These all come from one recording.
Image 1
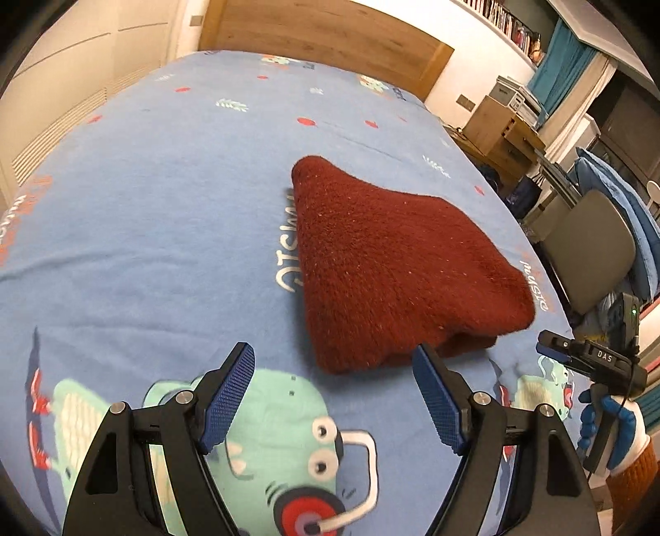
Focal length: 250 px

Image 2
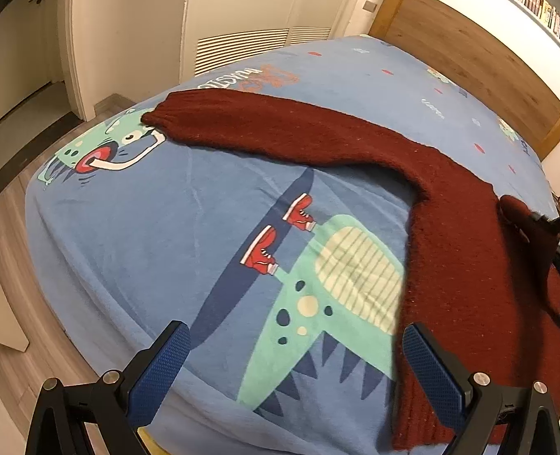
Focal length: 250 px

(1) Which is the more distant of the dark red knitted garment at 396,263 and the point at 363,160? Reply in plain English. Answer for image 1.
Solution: Of the dark red knitted garment at 396,263 and the point at 363,160, the one sitting further away is the point at 363,160.
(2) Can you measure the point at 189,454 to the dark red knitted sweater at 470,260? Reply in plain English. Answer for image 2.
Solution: The 3D distance between the point at 189,454 and the dark red knitted sweater at 470,260 comes to 364 mm.
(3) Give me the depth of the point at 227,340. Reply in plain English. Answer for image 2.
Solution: In camera coordinates, the point at 227,340 has a depth of 180 mm.
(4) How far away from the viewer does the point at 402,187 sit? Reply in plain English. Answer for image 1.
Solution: The distance between the lens and the point at 402,187 is 485 mm.
